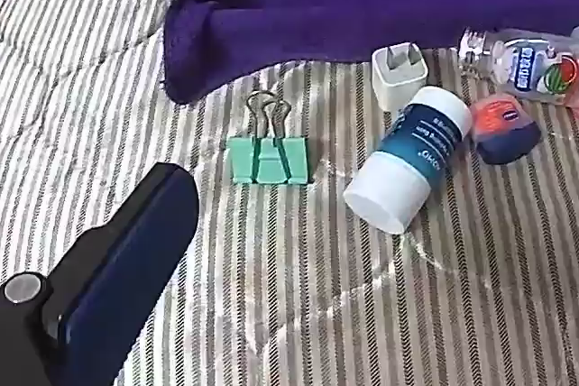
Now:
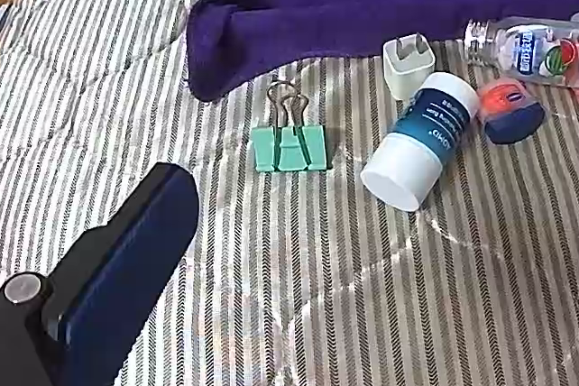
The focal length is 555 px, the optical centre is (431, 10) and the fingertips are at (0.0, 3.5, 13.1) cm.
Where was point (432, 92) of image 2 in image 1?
[423, 108]
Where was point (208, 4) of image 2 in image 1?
out of view
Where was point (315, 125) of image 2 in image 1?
[296, 137]
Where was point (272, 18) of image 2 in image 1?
[256, 17]
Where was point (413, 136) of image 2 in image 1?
[400, 156]
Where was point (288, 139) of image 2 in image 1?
[268, 150]
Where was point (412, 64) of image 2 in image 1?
[403, 75]
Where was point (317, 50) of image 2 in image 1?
[302, 53]
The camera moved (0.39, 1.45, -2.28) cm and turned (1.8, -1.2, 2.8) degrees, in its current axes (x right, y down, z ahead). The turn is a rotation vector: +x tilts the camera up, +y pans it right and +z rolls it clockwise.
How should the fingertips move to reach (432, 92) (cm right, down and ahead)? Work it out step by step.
Match in image 1: (423, 108)
Lens distortion: small
Without the rotation = (423, 108) rotated by (-1.8, 1.2, -2.8) degrees = (440, 126)
Parallax in y = 126 - 92 = 34 px
Pixels from centre = 126 - 10 = 116 px
Depth = (focal length · move down - pixels from centre · move ahead) / parallax = (555 · 1.45 - 116 · (-2.28)) / 34 = (804.75 - (-264.48)) / 34 = 1069.23 / 34 = 31.4 cm
Right of the camera = (x - centre x) · depth / focal length = (432 - 431) · 31.4 / 555 = 0.1 cm
Down from the camera = (y - centre y) · depth / focal length = (92 - 10) · 31.4 / 555 = 4.6 cm
From the fingertips = (right, down, depth) - fingertips = (0.1, 4.6, 31.4) - (0.0, 3.5, 13.1) = (0.1, 1.1, 18.3) cm
Between the fingers? no
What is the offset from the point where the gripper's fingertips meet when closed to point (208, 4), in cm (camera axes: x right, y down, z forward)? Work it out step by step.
Match in image 1: out of view, so can't triangulate
Depth ≈ 32.7 cm
Right of the camera ≈ -13.9 cm
Down from the camera ≈ -0.4 cm
From the fingertips = (right, down, depth) - fingertips = (-13.9, -0.4, 32.7) - (0.0, 3.5, 13.1) = (-13.9, -3.9, 19.6) cm
Between the fingers? no
